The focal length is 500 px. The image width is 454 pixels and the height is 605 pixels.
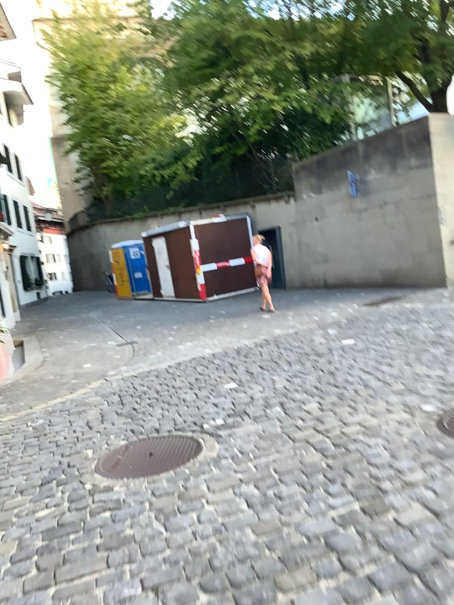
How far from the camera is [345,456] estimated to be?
289cm

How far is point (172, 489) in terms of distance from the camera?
2799 millimetres

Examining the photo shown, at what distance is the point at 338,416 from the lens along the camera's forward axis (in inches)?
142

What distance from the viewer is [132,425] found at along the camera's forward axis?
161 inches

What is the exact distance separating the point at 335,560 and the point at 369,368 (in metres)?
2.92

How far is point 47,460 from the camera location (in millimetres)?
3594

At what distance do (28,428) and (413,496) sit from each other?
3407 mm

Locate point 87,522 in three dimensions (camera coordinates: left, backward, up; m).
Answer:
(0.71, -2.58, -1.17)

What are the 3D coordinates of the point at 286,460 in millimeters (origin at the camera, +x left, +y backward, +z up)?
(-356, -2955, -976)

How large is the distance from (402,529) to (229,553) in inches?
29.0

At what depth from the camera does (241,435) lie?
3.51m

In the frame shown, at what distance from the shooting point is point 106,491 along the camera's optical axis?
2.90 m

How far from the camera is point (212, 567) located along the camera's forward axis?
80.4 inches

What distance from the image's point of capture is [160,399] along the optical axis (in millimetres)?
4758

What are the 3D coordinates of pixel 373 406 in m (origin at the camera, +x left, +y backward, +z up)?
(-1.09, -3.68, -0.82)
